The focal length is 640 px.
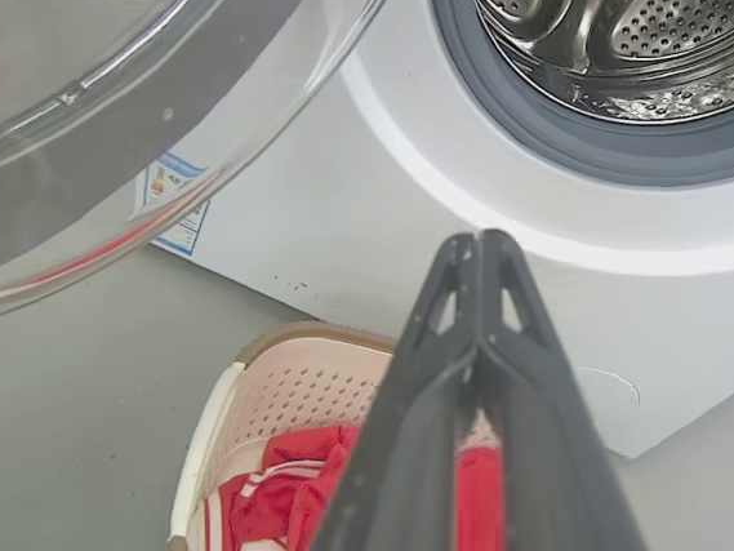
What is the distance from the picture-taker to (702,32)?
70.1 centimetres

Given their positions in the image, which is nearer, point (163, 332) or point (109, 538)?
point (109, 538)

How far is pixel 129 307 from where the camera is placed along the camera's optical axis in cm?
64.6

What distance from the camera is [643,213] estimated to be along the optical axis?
496 mm

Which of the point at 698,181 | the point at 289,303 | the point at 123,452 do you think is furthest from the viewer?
the point at 289,303

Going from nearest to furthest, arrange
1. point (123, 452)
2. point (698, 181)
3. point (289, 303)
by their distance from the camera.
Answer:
point (698, 181)
point (123, 452)
point (289, 303)

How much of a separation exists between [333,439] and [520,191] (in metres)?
0.26

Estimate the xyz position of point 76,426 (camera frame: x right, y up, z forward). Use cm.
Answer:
(-22.7, -11.8, 56.7)

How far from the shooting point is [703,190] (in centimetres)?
46.7

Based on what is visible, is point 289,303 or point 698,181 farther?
point 289,303

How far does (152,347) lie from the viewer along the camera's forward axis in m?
0.63

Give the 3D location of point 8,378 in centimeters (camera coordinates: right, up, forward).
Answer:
(-28.2, -8.0, 57.2)

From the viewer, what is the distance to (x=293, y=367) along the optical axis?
21.04 inches

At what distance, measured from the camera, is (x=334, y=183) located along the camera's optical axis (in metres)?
0.54

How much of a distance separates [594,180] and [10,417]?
0.49 m

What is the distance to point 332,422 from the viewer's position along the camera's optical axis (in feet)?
1.92

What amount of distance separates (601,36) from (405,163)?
1.431 feet

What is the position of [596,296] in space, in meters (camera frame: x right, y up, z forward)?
(0.205, -0.020, 0.549)

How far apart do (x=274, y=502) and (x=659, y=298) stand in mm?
361

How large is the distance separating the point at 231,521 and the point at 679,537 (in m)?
0.51

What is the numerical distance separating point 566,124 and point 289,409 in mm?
334

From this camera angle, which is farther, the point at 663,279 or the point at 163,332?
the point at 163,332

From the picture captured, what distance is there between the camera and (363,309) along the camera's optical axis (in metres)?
0.64
